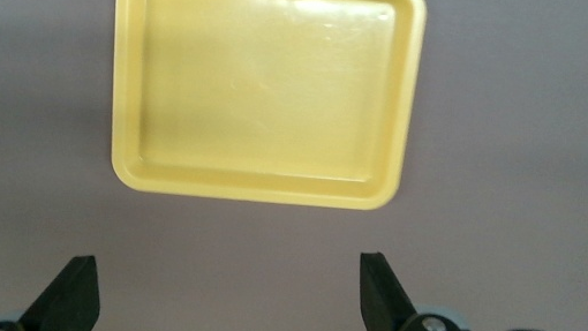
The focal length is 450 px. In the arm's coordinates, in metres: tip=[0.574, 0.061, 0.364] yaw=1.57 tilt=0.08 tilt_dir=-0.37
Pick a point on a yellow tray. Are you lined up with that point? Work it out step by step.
Yellow tray: at (264, 80)
Going straight down, the gripper lands at: (255, 91)
Gap right in the picture ≈ 0.011 m
Gap up in the picture ≈ 0.013 m
Picture right, in the arm's axes = (cos(yaw), sin(yaw)) = (cos(1.57), sin(1.57)) = (0.001, 1.000)
Picture up, in the arm's axes = (-sin(yaw), cos(yaw)) = (-1.000, 0.001)
Move = gap right · picture right + gap up · picture up = 0.011 · (0.001, 1.000) + 0.013 · (-1.000, 0.001) = (-0.013, 0.011) m
New position = tip + move = (0.574, 0.061) + (-0.013, 0.011) = (0.561, 0.072) m
Distance to move = √((-0.013)² + 0.011²) = 0.017 m
Lined up (within 0.02 m)? 0.017 < 0.02, so yes
